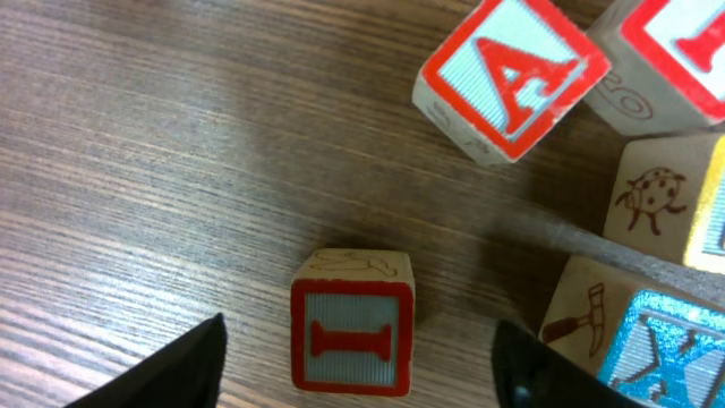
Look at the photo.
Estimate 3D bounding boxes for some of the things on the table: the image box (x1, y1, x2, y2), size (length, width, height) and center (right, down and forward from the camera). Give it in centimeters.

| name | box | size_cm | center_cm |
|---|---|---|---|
| wooden letter block | [291, 249, 415, 397] | [2.9, 2.8, 3.2] | [-0.1, 2.9, 10.1] |

